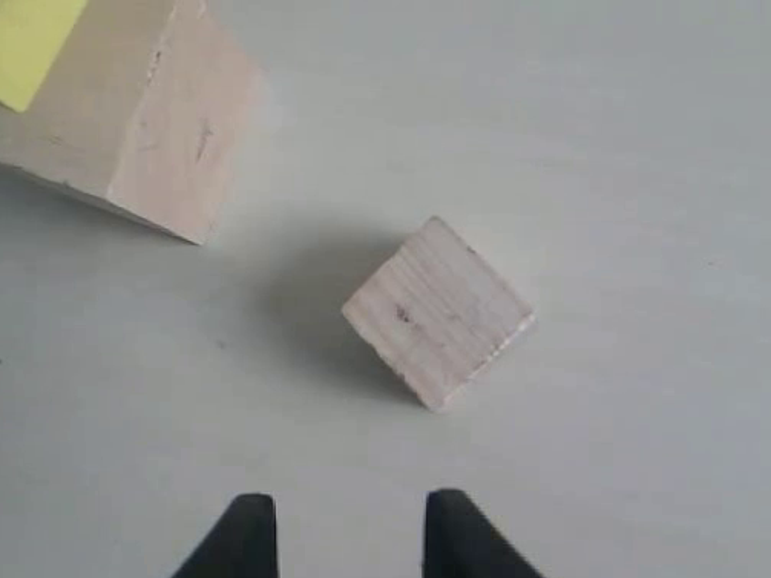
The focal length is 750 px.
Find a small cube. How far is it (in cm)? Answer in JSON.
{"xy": [440, 313], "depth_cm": 26.2}
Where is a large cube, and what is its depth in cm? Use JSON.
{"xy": [106, 117], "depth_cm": 26.2}
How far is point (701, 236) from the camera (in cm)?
29.1
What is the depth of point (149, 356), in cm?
34.3
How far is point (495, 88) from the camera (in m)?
0.31
